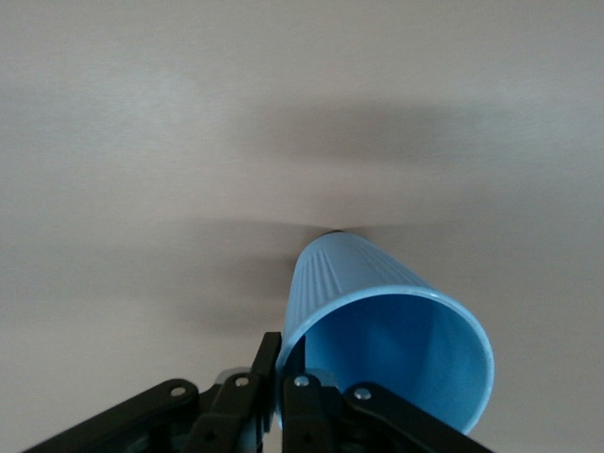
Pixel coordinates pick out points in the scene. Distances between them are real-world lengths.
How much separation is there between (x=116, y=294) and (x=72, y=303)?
2.9cm

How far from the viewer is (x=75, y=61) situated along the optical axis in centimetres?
19.0

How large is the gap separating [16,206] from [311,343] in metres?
0.19

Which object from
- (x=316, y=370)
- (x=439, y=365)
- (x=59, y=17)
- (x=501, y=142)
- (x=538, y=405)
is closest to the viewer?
(x=316, y=370)

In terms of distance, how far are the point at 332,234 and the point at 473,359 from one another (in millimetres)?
104

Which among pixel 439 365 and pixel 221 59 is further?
pixel 221 59

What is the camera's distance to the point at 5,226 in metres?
0.21

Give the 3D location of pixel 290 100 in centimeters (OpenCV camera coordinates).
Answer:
(-0.8, -7.1, 20.1)

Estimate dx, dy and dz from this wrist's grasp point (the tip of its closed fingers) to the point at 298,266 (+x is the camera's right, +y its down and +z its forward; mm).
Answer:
(7, -42, 40)

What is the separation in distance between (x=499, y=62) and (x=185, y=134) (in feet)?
0.58

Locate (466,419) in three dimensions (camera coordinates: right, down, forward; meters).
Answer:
(0.062, 0.072, 0.138)

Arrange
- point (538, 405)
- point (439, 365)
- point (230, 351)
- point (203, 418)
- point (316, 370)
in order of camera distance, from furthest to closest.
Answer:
point (538, 405), point (230, 351), point (439, 365), point (316, 370), point (203, 418)

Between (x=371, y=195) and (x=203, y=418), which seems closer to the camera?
(x=203, y=418)

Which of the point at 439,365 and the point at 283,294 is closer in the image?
the point at 439,365

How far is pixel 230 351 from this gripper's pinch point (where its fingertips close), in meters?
0.09

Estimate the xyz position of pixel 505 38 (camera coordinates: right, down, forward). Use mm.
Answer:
(109, -104, 196)

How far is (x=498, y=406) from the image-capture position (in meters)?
0.27

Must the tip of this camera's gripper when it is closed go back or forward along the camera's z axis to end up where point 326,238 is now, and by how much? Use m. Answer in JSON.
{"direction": "forward", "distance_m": 0.048}

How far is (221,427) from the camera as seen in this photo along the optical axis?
0.291 ft

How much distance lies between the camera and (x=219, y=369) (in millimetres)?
247

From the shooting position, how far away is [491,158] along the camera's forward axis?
21.5cm

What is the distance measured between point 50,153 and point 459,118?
0.23 m

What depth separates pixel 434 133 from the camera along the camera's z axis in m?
0.21

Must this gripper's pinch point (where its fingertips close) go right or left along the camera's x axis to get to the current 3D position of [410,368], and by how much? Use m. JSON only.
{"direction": "right", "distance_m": 0.062}

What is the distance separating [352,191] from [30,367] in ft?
0.79

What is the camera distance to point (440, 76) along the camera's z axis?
201mm

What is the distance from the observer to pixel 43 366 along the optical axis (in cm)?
24.0
